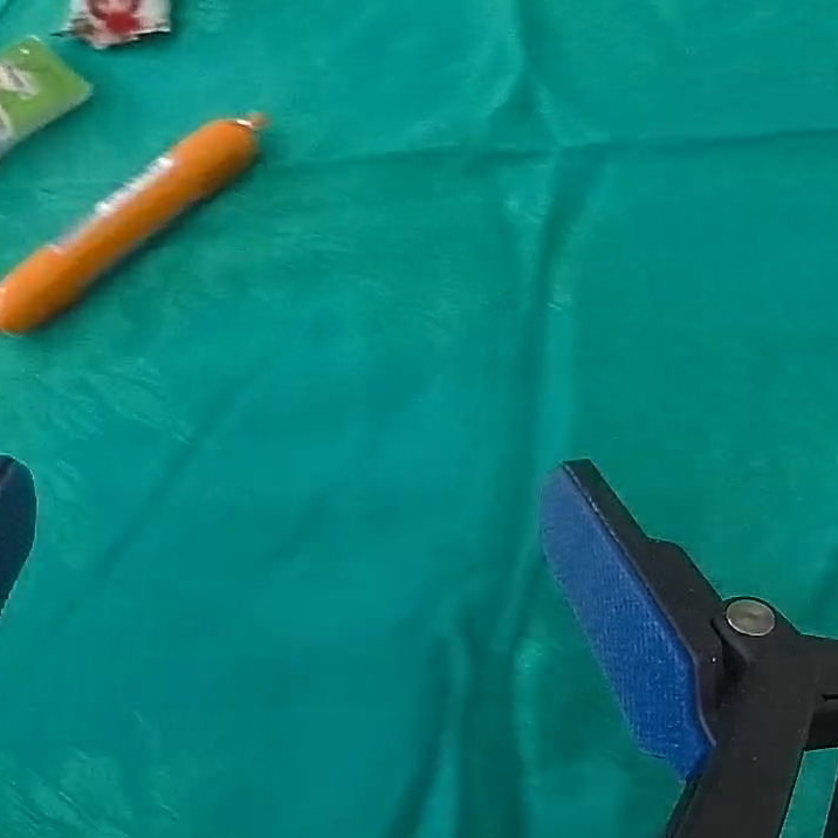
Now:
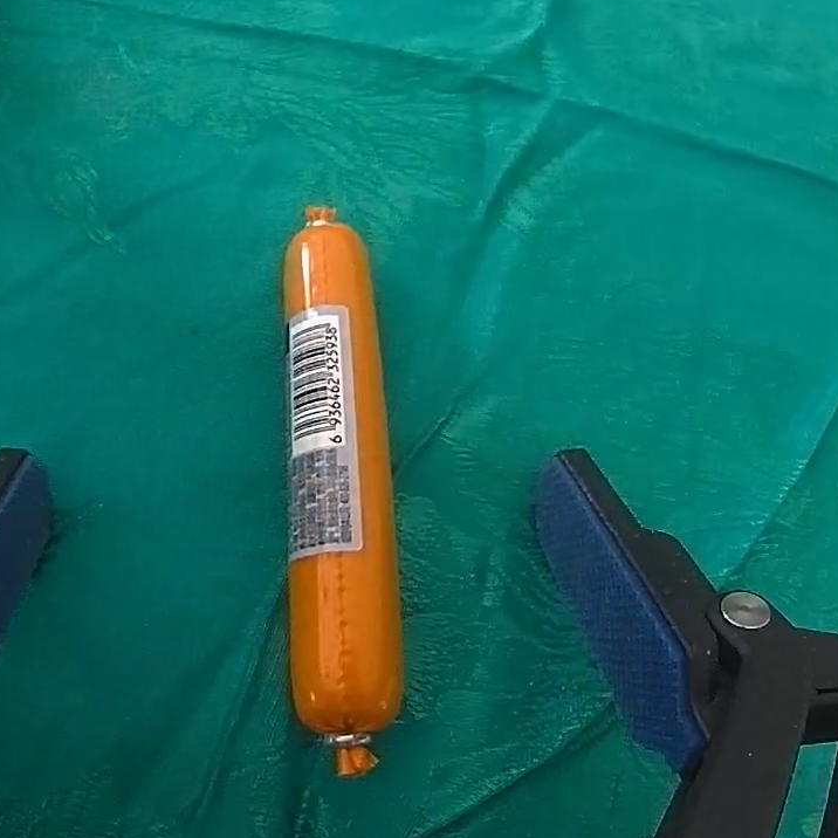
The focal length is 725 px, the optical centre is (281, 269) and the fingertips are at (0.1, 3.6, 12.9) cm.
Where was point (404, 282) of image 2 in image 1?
[480, 401]
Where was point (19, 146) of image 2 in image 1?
[86, 366]
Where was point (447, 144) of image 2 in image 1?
[475, 237]
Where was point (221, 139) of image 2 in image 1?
[267, 304]
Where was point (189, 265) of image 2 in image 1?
[285, 443]
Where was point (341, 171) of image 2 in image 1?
[387, 303]
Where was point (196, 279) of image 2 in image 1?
[296, 457]
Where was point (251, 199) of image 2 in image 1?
[317, 361]
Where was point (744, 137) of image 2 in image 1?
[748, 112]
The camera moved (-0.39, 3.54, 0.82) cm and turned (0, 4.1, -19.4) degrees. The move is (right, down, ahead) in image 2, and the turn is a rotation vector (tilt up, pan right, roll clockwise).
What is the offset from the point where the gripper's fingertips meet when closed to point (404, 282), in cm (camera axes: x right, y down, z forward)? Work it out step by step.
In image 1: (480, 401)
Lens distortion: small
Corrected for the turn = (480, 401) rotated by (0, -4.1, 19.4) degrees = (372, 448)
Parallax in y = 448 - 282 = 166 px
Pixels from centre = 448 - 269 = 179 px
Depth = (focal length * move down - pixels from centre * move ahead) / parallax = (725 * 3.54 - 179 * 0.82) / 166 = (2566.5 - 146.78) / 166 = 2419.72 / 166 = 14.6 cm
Right of the camera = (x - centre x) * depth / focal length = (404 - 281) * 14.6 / 725 = 2.5 cm
Down from the camera = (y - centre y) * depth / focal length = (282 - 269) * 14.6 / 725 = 0.3 cm
From the fingertips = (right, down, depth) - fingertips = (2.5, 0.3, 14.6) - (0.1, 3.6, 12.9) = (2.4, -3.3, 1.7) cm
Would closing now pinch that exact spot? no
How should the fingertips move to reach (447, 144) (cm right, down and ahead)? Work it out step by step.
In image 1: (475, 237)
Lens distortion: small
Corrected for the turn = (475, 237) rotated by (0, -4.1, 19.4) degrees = (421, 294)
Parallax in y = 294 - 144 = 150 px
Pixels from centre = 294 - 269 = 25 px
Depth = (focal length * move down - pixels from centre * move ahead) / parallax = (725 * 3.54 - 25 * 0.82) / 150 = (2566.5 - 20.5) / 150 = 2546 / 150 = 17.0 cm
Right of the camera = (x - centre x) * depth / focal length = (447 - 281) * 17.0 / 725 = 3.9 cm
Down from the camera = (y - centre y) * depth / focal length = (144 - 269) * 17.0 / 725 = -2.9 cm
From the fingertips = (right, down, depth) - fingertips = (3.9, -2.9, 17.0) - (0.1, 3.6, 12.9) = (3.8, -6.5, 4.1) cm
Would closing now pinch that exact spot? no
